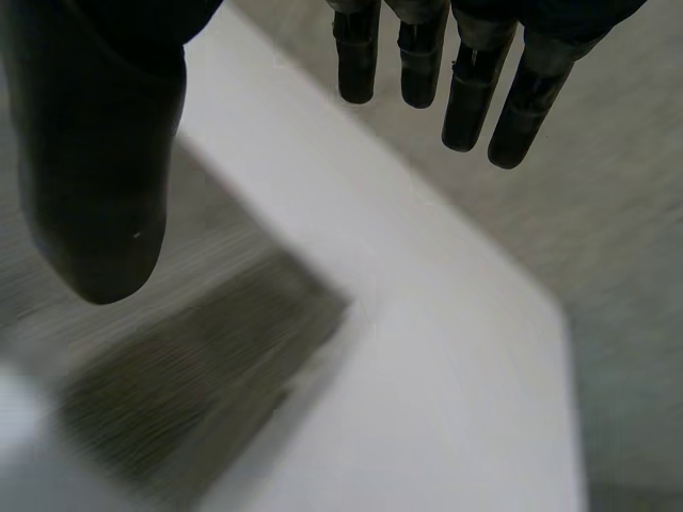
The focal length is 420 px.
> Estimate the camera's range to point (590, 424). (in mm) Tell me briefly.
About 748 mm from the camera.
> point (121, 321) vs point (311, 401), which is further away
Answer in a sentence.
It would be point (311, 401).
> From where this photo was taken, how far away is point (670, 107), in mm? Tell me briefly.
Somewhere near 521 mm.
> What distance separates point (311, 401) from point (590, 424), in mm? Answer in a sentence.
My estimate is 706 mm.
> Of point (485, 361) and point (316, 294), which lies nearer to the camera? Answer in a sentence.
The closer one is point (316, 294).
> Let me know the depth of point (344, 275). (in mm) Tell me briefly.
Depth: 374 mm.
